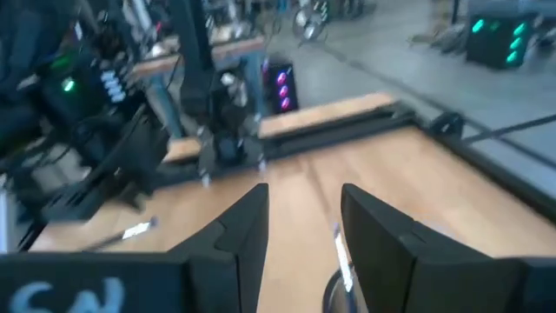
point [188, 51] depth estimate (inches)	17.3
nearer to lens (point [312, 156] / point [423, 34])	point [312, 156]
dist point [429, 151] to point [492, 39] (inches)	112.2
closer to camera (point [433, 87] vs point [429, 151])	point [429, 151]
depth of point [212, 166] (inches)	20.8
estimated 3D distance, point [188, 51] to point [433, 87] (inches)	105.8
range to point [492, 39] (inches)	100.1
